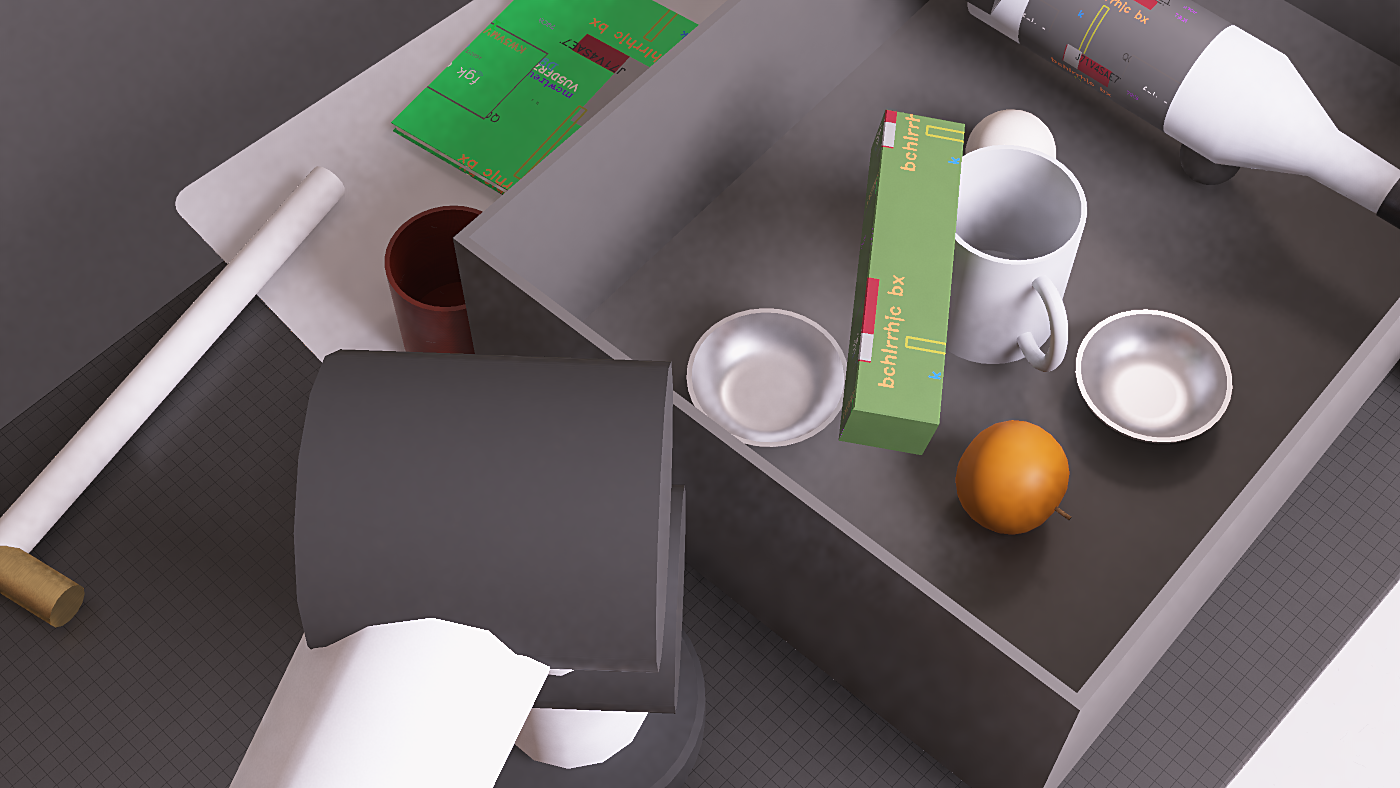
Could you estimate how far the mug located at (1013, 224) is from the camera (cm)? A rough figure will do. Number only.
115
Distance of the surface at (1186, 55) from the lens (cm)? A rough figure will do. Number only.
112
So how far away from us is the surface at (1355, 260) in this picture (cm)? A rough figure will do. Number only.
118
